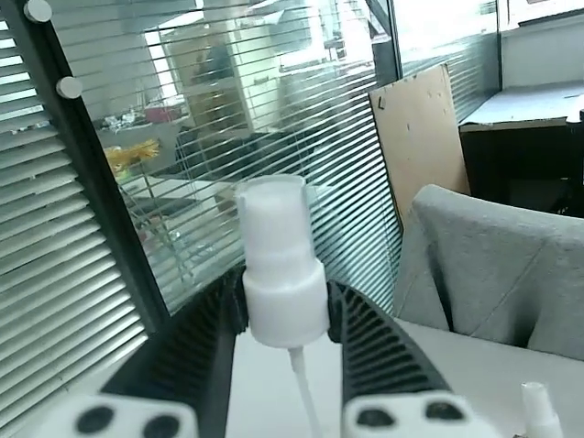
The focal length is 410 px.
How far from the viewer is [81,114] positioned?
64.3cm

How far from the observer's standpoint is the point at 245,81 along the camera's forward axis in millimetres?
920

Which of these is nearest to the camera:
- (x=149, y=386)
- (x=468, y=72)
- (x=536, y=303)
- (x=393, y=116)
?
(x=149, y=386)

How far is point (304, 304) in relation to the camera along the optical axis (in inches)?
4.76

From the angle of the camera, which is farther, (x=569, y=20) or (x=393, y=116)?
(x=569, y=20)

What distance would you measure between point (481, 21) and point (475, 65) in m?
0.204

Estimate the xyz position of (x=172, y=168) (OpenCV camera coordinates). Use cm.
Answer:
(-23.2, -9.9, 81.0)

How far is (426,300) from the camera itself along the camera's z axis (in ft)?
2.018

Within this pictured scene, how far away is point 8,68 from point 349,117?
82.0 centimetres

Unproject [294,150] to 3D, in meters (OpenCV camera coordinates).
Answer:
(0.007, -0.172, 1.036)

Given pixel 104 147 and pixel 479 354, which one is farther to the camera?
pixel 104 147

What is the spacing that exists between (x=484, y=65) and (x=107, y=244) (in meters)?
1.838

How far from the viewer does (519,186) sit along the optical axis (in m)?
1.583

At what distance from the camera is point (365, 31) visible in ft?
3.960

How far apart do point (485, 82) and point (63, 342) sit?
1.947m

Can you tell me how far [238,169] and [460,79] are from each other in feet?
4.051

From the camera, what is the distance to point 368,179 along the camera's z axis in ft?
4.096

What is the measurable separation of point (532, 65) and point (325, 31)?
4.590 feet

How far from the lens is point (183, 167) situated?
82.6 cm

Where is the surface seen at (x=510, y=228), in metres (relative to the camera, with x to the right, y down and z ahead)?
(0.261, 0.012, 0.489)

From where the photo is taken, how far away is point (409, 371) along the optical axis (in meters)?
0.088

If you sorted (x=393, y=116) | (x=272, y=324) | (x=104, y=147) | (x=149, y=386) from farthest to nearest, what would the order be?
1. (x=393, y=116)
2. (x=104, y=147)
3. (x=272, y=324)
4. (x=149, y=386)

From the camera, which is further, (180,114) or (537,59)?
(537,59)
